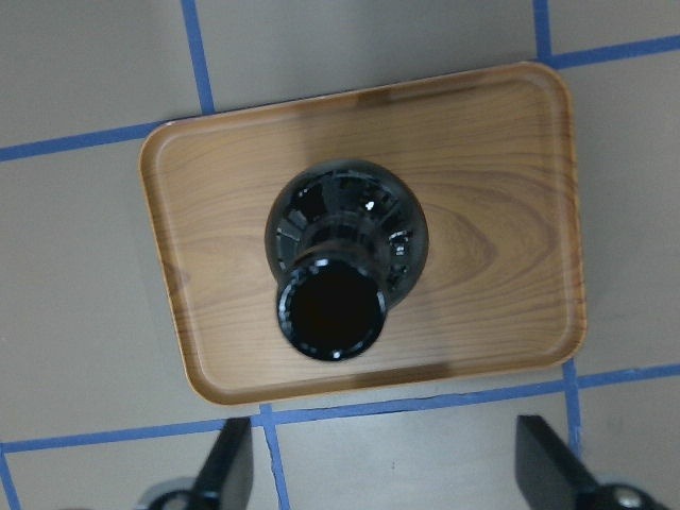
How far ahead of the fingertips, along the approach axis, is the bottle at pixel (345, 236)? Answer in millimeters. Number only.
9

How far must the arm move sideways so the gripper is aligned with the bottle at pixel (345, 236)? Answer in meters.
0.011 left

